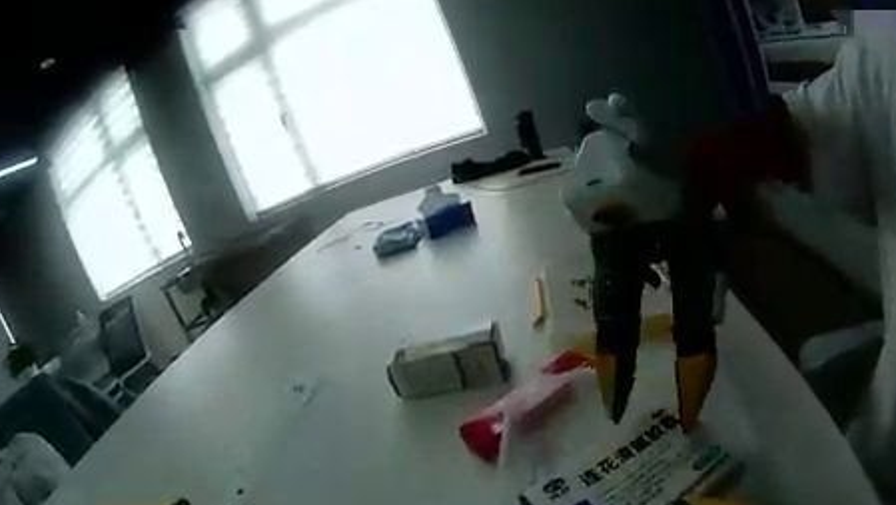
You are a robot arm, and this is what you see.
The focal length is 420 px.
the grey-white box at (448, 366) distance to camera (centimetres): 45.6
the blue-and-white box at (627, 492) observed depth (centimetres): 21.1
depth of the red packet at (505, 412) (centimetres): 37.7
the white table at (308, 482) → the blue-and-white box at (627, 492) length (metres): 0.328
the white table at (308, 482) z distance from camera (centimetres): 41.1
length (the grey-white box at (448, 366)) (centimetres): 13.4
